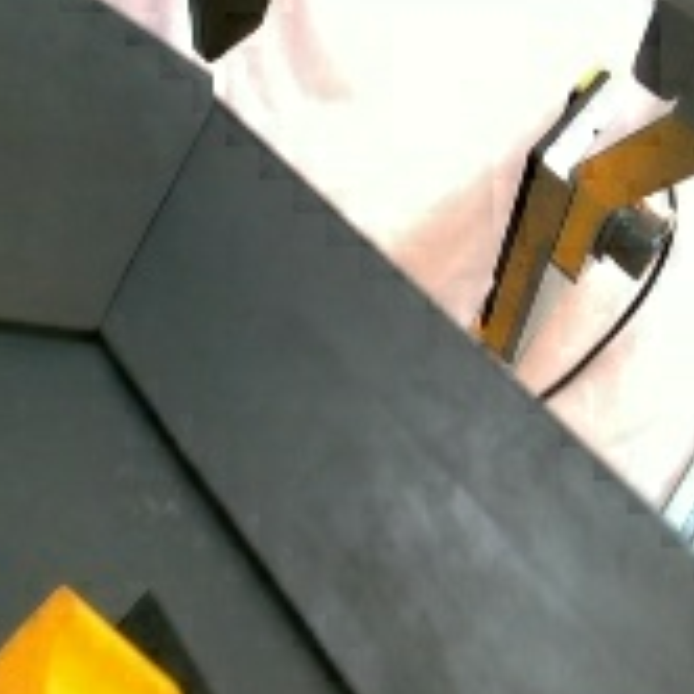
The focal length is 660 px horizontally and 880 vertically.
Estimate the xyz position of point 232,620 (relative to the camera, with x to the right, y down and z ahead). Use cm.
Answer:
(-6.4, 11.3, 36.7)

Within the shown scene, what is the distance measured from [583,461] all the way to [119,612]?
11.77 inches

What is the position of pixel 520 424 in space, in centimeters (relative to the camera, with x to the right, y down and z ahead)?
(11.8, 3.9, 45.8)

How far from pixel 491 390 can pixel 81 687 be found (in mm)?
341

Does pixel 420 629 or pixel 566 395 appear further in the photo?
pixel 566 395

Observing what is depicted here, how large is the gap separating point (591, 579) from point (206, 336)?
283 mm

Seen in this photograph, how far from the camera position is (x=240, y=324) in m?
0.487

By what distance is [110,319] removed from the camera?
48.5 cm

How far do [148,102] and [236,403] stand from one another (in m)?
0.221

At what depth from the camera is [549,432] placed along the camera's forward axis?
1.496 feet

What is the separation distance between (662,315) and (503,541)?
8.48 inches

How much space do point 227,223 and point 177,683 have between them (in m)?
0.323

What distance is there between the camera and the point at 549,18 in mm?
574

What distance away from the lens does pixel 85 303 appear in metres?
0.471

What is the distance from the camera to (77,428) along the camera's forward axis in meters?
0.400

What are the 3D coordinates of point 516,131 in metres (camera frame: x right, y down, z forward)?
(0.150, -0.143, 0.578)

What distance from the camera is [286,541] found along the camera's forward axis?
1.341 feet

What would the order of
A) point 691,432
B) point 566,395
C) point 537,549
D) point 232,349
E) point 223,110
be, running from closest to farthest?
point 537,549 < point 232,349 < point 691,432 < point 566,395 < point 223,110

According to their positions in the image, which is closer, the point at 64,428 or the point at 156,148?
the point at 64,428

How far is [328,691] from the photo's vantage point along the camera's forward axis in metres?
0.376

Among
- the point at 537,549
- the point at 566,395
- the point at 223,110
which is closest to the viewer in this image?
the point at 537,549

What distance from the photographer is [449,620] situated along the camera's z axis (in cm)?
39.2
